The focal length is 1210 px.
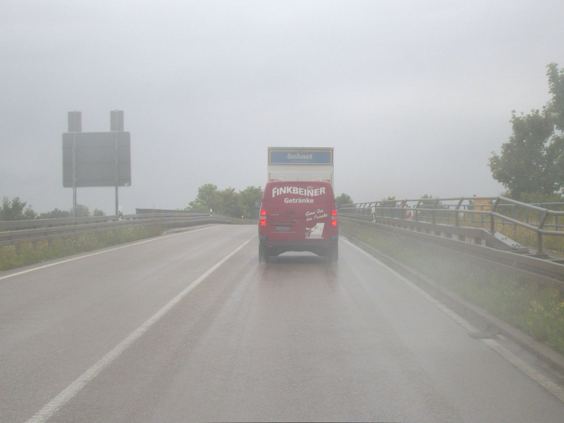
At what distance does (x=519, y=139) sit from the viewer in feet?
193

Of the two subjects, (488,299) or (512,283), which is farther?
(512,283)

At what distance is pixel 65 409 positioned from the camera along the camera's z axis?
8448 mm

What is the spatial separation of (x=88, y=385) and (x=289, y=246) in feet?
57.0

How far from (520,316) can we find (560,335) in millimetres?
2144

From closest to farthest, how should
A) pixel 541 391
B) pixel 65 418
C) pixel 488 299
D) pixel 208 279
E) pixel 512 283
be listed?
pixel 65 418, pixel 541 391, pixel 488 299, pixel 512 283, pixel 208 279

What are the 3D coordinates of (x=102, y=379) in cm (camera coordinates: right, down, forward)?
(-145, 135, 981)

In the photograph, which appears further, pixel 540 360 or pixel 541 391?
pixel 540 360

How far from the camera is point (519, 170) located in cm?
5899

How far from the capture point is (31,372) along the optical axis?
10.2 meters

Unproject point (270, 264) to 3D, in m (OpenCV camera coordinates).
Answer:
(-0.26, 1.15, 26.37)

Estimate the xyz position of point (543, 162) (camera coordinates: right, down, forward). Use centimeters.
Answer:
(1276, -239, 5885)

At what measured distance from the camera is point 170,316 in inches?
590

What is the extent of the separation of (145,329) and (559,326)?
4.64m

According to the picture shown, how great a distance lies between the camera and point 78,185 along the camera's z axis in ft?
175

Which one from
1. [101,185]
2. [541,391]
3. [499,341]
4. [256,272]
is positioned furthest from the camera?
[101,185]

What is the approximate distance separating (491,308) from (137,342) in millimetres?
5248

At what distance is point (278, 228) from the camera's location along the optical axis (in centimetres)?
2697

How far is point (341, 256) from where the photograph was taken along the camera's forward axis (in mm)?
26944

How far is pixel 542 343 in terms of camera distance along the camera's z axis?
39.6 ft

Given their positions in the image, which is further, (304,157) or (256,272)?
(304,157)

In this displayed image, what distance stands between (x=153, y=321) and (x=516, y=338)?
4.36 metres

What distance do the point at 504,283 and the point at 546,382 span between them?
23.3 feet
